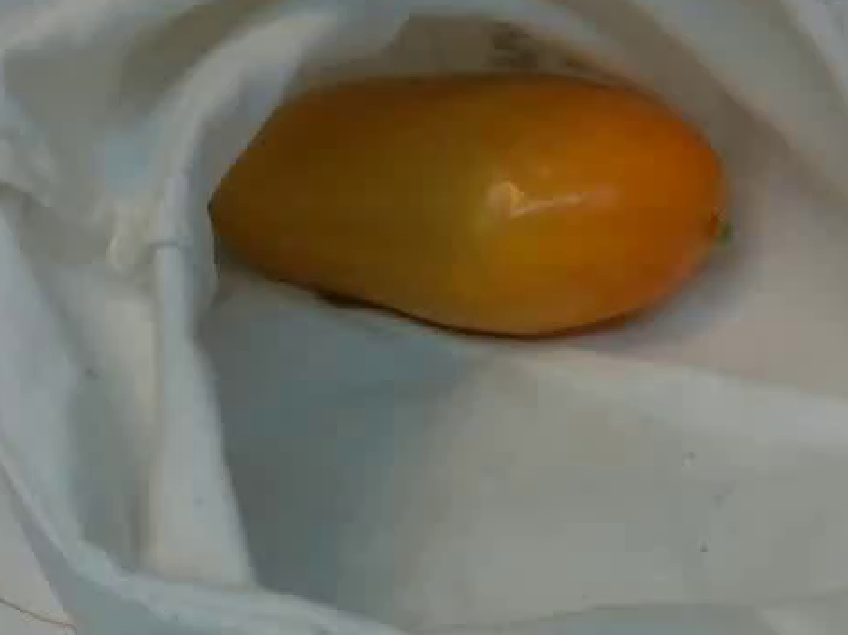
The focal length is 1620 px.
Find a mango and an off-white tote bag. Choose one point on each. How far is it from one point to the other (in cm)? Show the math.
Mango: at (476, 193), depth ≈ 36.7 cm
Off-white tote bag: at (616, 527), depth ≈ 34.6 cm
Gap across the image ≈ 8.1 cm
Depth gap = 36.7 - 34.6 = 2.1 cm
Straight-line distance = √(gap across the image² + depth gap²) = √(8.1² + 2.1²) = 8.4 cm
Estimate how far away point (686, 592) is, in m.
0.33
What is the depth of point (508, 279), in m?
0.38
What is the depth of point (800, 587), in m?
0.33
